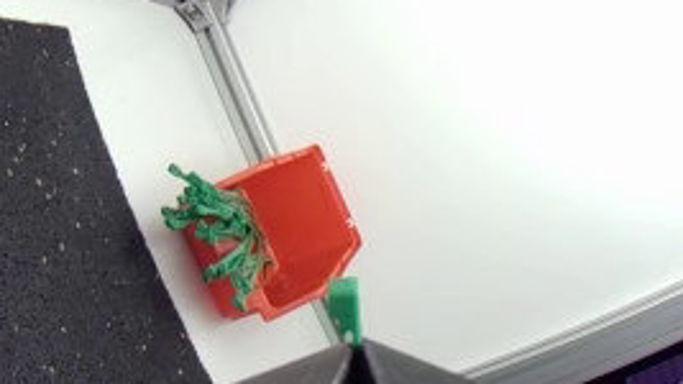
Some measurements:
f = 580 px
Operator: Of the point at <221, 290> and the point at <384, 44>, which lies nearer to the camera? Answer in a sentence.
Robot: Of the point at <221, 290> and the point at <384, 44>, the shallower in depth is the point at <221, 290>.
Operator: In this picture, how far from the camera is the point at <101, 236>? Answer in a sentence.
Robot: The point at <101, 236> has a depth from the camera of 44.2 cm.
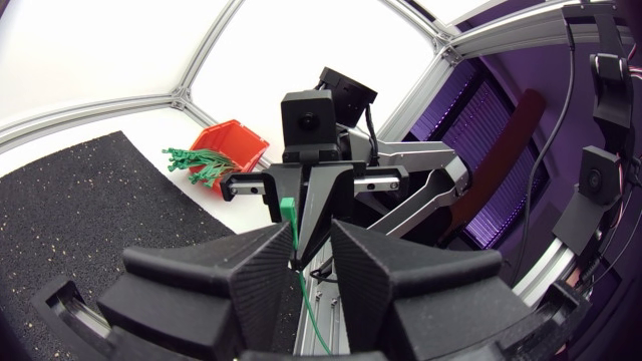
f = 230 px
Operator: Of the point at <123, 223> and the point at <391, 128>, which lies nearer to the camera? Answer in a sentence.
Robot: Of the point at <123, 223> and the point at <391, 128>, the shallower in depth is the point at <123, 223>.
Operator: In this picture, how far from the camera is the point at <302, 102>? Answer in a sentence.
Robot: The point at <302, 102> has a depth from the camera of 17.9 cm.
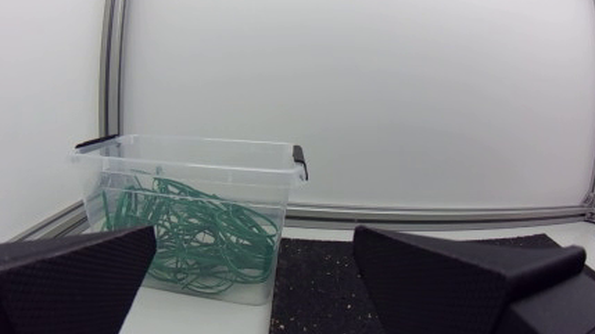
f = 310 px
Operator: Of the point at <229, 173> and the point at <351, 128>, which lies nearer to the camera? Answer in a sentence.
Robot: Of the point at <229, 173> and the point at <351, 128>, the shallower in depth is the point at <229, 173>.
Operator: In this picture, how far from the camera is the point at <473, 130>? Answer in a sentence.
Robot: The point at <473, 130> has a depth from the camera of 62.7 cm.
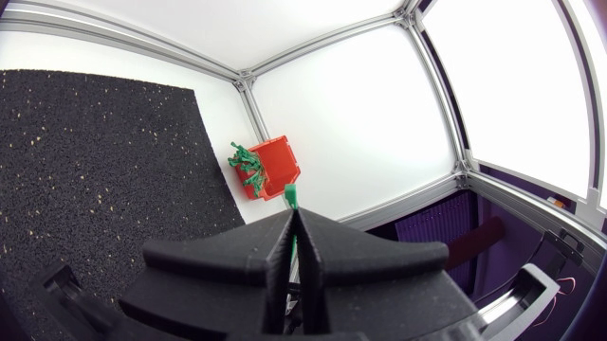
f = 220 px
Operator: Of the point at <233, 207> and the point at <415, 186>, which lies nearer to the camera? Answer in a sentence.
Robot: Of the point at <233, 207> and the point at <415, 186>, the shallower in depth is the point at <233, 207>.
Operator: In this picture, how far from the camera is the point at <118, 193>? Answer in a sentence.
Robot: The point at <118, 193> has a depth from the camera of 21.5 cm.
